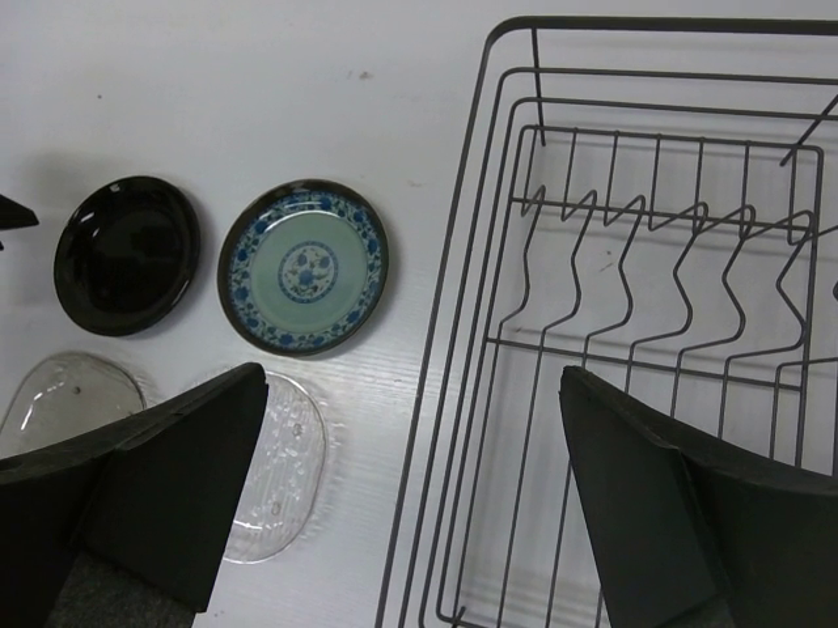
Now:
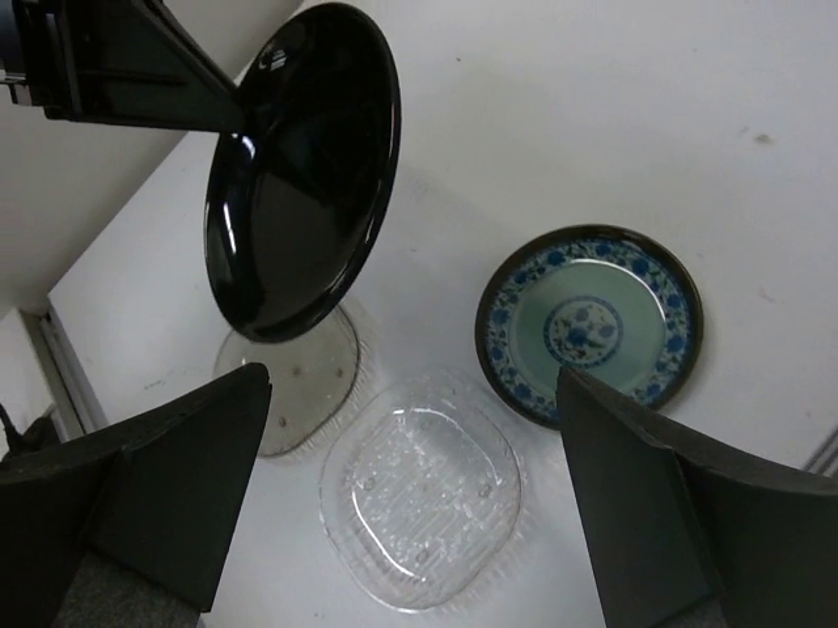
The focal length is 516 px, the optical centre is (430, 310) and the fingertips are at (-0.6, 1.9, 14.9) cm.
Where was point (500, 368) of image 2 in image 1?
[260, 331]
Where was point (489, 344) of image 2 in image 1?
[242, 319]
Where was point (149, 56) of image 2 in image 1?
out of view
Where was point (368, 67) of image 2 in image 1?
out of view
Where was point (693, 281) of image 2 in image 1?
[363, 198]
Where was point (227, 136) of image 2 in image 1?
out of view
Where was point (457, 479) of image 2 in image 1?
[273, 435]
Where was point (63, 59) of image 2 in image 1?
out of view
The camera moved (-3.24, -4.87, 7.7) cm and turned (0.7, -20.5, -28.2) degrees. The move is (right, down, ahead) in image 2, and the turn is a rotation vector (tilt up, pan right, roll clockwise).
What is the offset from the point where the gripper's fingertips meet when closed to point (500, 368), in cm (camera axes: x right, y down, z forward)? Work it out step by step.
Same point in image 1: (260, 331)
Lens distortion: small
With the camera's turn undone = (260, 331) rotated by (-0.7, 20.5, 28.2) degrees = (452, 301)
Shift in y = 301 - 368 = -67 px
Pixels from centre = 301 - 310 = -9 px
Depth = (focal length * move down - pixels from centre * move ahead) / shift = (516 * (-4.87) - (-9) * 7.7) / (-67) = (-2512.92 - (-69.3)) / (-67) = -2443.62 / (-67) = 36.5 cm
Right of the camera = (x - centre x) * depth / focal length = (500 - 430) * 36.5 / 516 = 5.0 cm
Down from the camera = (y - centre y) * depth / focal length = (368 - 310) * 36.5 / 516 = 4.1 cm
From the fingertips = (right, down, depth) - fingertips = (5.0, 4.1, 36.5) - (-0.6, 1.9, 14.9) = (5.6, 2.2, 21.6) cm
Between the fingers? no
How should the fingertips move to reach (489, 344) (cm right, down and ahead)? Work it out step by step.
Same point in image 1: (242, 319)
Lens distortion: small
With the camera's turn undone = (242, 319) rotated by (-0.7, 20.5, 28.2) degrees = (443, 283)
Shift in y = 283 - 344 = -61 px
Pixels from centre = 283 - 310 = -27 px
Depth = (focal length * move down - pixels from centre * move ahead) / shift = (516 * (-4.87) - (-27) * 7.7) / (-61) = (-2512.92 - (-207.9)) / (-61) = -2305.02 / (-61) = 37.8 cm
Right of the camera = (x - centre x) * depth / focal length = (489 - 430) * 37.8 / 516 = 4.3 cm
Down from the camera = (y - centre y) * depth / focal length = (344 - 310) * 37.8 / 516 = 2.5 cm
From the fingertips = (right, down, depth) - fingertips = (4.3, 2.5, 37.8) - (-0.6, 1.9, 14.9) = (4.9, 0.6, 22.9) cm
Between the fingers? no
